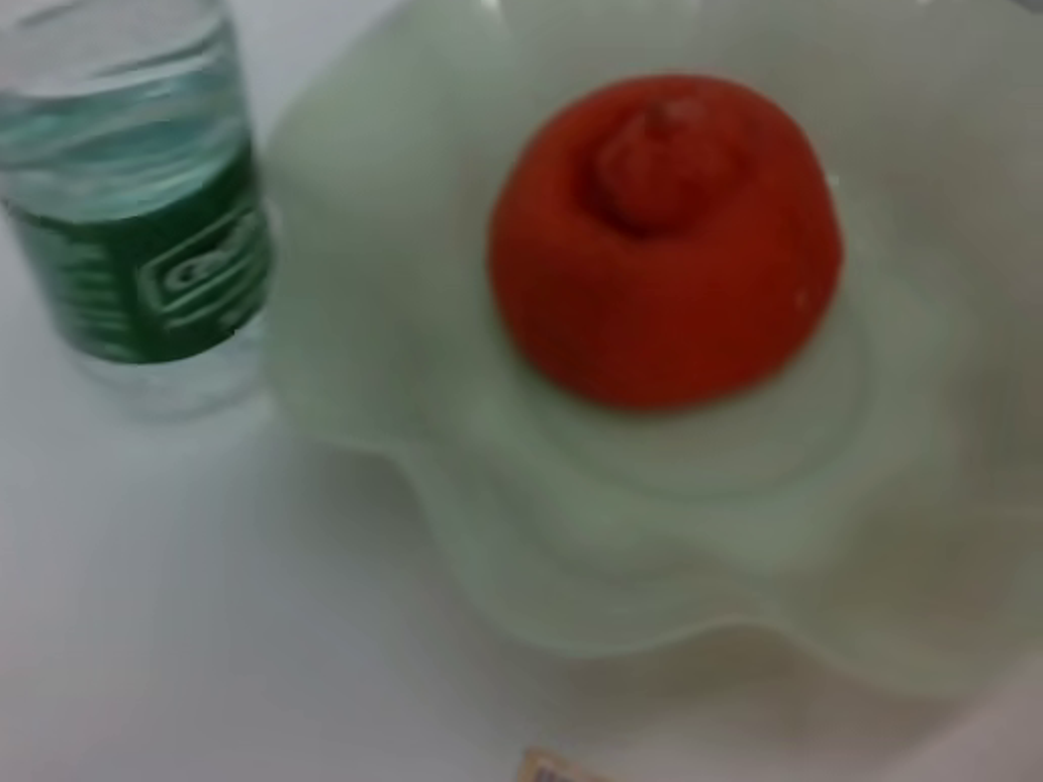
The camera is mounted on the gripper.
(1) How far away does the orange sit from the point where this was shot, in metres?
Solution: ~0.278 meters
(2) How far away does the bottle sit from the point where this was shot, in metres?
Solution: ~0.240 meters
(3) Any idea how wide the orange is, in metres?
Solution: ~0.083 meters
